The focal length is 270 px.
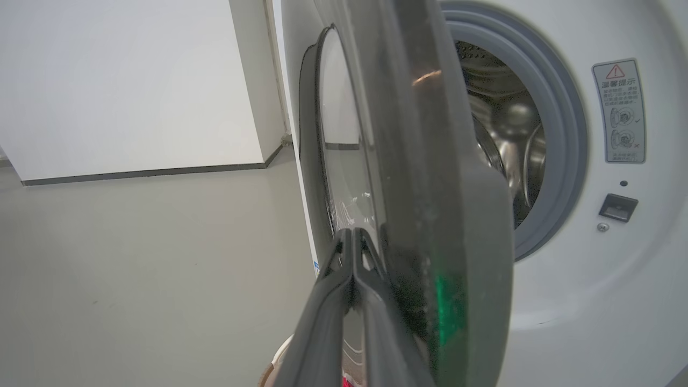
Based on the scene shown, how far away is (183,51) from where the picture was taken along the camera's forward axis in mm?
1252

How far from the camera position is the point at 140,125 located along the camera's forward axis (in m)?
1.411

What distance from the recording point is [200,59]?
1.277 meters

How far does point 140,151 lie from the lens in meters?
1.473

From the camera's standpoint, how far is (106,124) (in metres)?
1.398

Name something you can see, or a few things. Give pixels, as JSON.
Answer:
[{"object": "grey rubber ring", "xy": [565, 134]}]

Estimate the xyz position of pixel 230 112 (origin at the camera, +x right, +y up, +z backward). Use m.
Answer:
(-0.589, 0.545, -1.395)

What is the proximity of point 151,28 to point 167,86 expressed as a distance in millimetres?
257

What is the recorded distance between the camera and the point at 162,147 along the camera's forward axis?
146.8cm

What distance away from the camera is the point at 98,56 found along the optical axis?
48.54 inches

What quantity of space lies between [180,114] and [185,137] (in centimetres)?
12.2

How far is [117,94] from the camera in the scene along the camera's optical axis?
1.332m

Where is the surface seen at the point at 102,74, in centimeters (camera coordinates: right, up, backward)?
(-119.5, 70.6, -127.7)

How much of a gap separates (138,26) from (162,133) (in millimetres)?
498

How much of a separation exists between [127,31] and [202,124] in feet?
1.646
